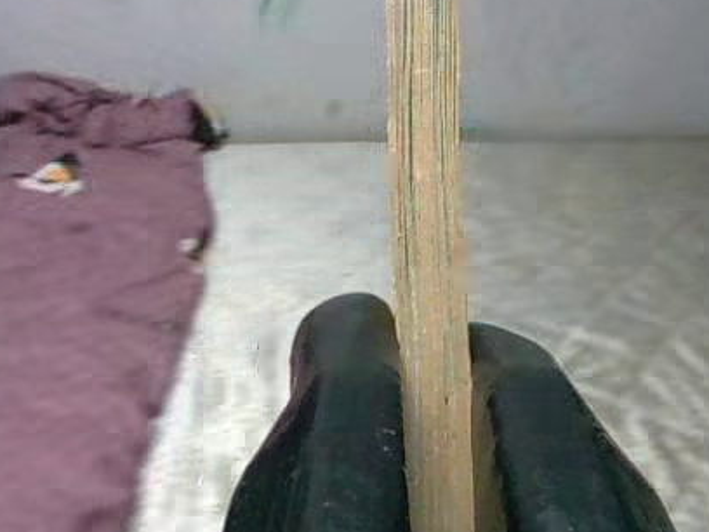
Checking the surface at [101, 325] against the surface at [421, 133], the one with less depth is the surface at [421, 133].
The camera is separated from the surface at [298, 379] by 83 millimetres.
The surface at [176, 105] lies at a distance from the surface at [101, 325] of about 615 millimetres.
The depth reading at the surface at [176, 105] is 1282 millimetres.
